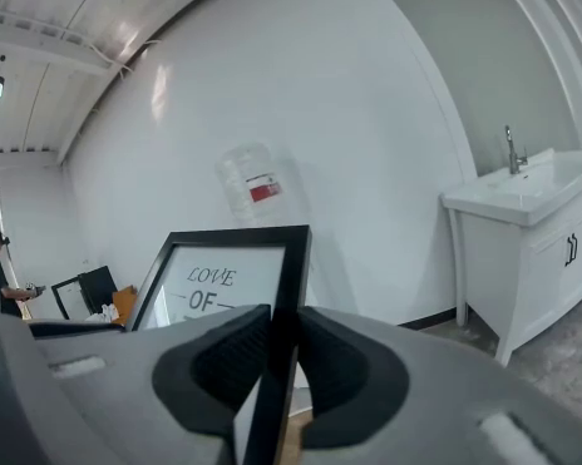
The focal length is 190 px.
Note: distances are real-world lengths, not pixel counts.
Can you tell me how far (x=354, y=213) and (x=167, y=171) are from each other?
1.32 metres

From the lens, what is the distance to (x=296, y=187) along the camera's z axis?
100.2 cm

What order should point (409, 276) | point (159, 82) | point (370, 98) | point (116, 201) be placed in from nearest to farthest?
point (370, 98), point (409, 276), point (159, 82), point (116, 201)

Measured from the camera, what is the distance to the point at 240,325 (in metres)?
0.09

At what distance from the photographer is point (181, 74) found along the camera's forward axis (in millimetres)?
1045

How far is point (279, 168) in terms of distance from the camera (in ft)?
3.00

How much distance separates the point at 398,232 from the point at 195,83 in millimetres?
1620

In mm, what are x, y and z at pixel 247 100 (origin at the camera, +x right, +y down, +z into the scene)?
(-252, -781, 971)

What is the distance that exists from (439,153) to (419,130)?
0.15 meters

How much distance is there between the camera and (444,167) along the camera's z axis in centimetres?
79.4

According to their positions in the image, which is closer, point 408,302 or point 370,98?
point 370,98

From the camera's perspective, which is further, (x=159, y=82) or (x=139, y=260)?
(x=139, y=260)

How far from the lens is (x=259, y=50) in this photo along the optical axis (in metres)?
0.88

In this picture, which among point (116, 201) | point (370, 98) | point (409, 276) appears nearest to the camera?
point (370, 98)

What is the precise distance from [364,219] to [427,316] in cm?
69.8

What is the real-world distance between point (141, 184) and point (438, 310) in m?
2.33

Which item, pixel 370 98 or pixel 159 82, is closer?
pixel 370 98

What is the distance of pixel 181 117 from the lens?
111.0cm

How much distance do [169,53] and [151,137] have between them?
2.496 ft

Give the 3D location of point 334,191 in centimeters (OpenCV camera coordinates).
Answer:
(22.4, -21.1, 96.3)

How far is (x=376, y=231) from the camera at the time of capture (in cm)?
95.1

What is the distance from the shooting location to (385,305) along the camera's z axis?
102.2cm

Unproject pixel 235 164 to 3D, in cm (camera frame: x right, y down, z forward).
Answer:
(-24.8, -30.1, 79.9)
